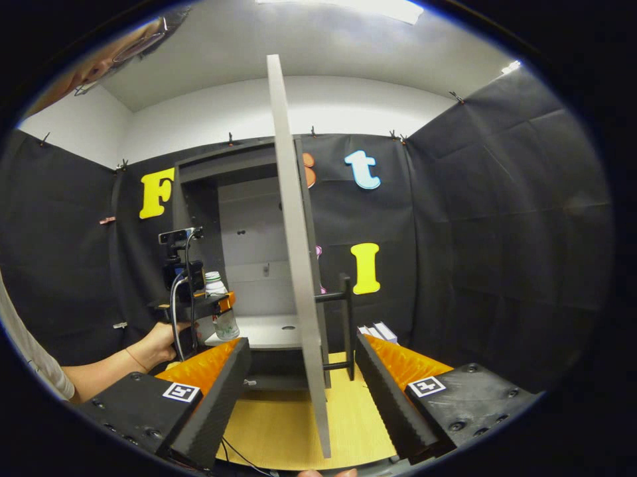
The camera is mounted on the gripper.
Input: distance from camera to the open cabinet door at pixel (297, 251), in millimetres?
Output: About 157 millimetres
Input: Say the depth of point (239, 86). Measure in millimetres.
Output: About 1060 millimetres
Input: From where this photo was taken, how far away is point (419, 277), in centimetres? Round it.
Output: About 105 centimetres
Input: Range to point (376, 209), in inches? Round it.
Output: About 42 inches
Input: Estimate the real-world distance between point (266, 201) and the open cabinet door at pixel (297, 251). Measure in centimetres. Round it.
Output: About 70 centimetres
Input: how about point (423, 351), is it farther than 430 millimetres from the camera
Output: Yes
